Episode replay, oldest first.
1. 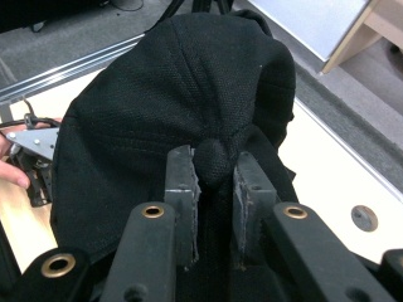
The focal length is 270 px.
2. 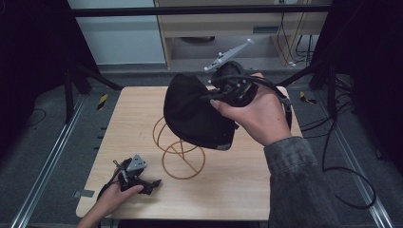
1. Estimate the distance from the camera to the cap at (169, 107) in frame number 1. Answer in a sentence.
Along the camera's viewing axis, the cap at (169, 107) in frame number 1 is 111 mm out.
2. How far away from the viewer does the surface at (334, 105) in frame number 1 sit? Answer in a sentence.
The range from the camera to the surface at (334, 105) in frame number 1 is 1469 mm.
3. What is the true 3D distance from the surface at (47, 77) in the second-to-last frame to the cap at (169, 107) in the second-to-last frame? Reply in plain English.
Straight-line distance, the surface at (47, 77) in the second-to-last frame to the cap at (169, 107) in the second-to-last frame: 1453 mm.
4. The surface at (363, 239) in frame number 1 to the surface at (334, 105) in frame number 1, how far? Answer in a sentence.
The real-world distance between the surface at (363, 239) in frame number 1 and the surface at (334, 105) in frame number 1 is approximately 1137 mm.
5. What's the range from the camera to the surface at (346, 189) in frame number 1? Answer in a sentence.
In camera coordinates, the surface at (346, 189) in frame number 1 has a depth of 529 mm.
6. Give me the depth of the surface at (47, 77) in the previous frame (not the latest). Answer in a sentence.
The depth at the surface at (47, 77) in the previous frame (not the latest) is 1304 mm.
